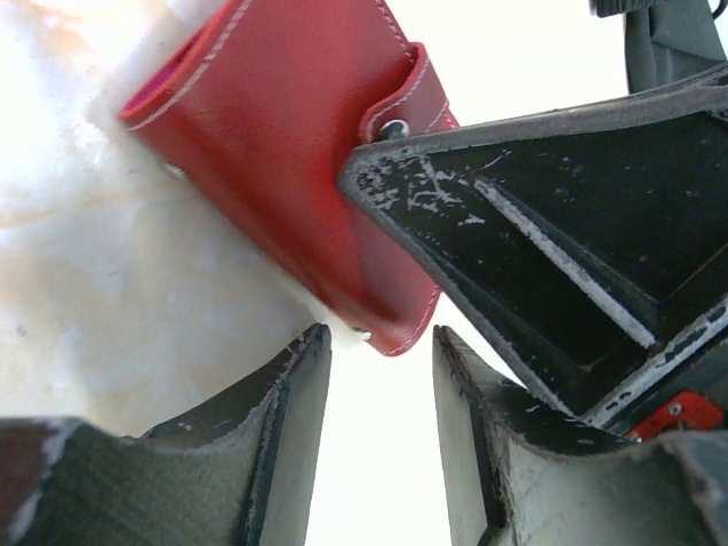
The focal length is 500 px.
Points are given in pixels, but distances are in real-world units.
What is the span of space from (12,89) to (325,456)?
12.7 cm

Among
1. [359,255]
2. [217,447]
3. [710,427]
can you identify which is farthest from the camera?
[359,255]

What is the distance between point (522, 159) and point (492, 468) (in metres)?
0.060

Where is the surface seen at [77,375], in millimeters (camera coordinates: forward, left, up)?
(105, 61, -22)

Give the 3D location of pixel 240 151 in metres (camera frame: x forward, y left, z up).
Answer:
(0.105, 0.026, 0.026)

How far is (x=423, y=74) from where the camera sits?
0.438 feet

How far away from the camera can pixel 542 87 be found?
22.7 centimetres

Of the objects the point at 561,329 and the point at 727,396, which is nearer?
the point at 727,396

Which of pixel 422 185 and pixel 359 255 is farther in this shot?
pixel 359 255

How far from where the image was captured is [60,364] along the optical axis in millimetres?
102

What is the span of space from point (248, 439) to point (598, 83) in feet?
0.925

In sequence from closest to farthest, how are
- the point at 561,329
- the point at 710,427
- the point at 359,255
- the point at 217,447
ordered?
the point at 217,447 < the point at 710,427 < the point at 561,329 < the point at 359,255

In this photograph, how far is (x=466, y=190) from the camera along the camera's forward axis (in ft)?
0.350

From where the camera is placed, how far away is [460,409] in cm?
9.4

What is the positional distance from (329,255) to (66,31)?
0.071 m

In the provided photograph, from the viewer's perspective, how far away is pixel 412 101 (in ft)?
0.433

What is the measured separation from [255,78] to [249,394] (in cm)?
6.5

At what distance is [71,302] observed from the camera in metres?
0.102

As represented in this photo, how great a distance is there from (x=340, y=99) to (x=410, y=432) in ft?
0.418

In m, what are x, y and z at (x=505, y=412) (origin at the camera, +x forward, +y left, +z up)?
(0.081, -0.023, -0.023)

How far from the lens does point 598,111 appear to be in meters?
0.087

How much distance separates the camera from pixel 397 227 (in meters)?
0.118
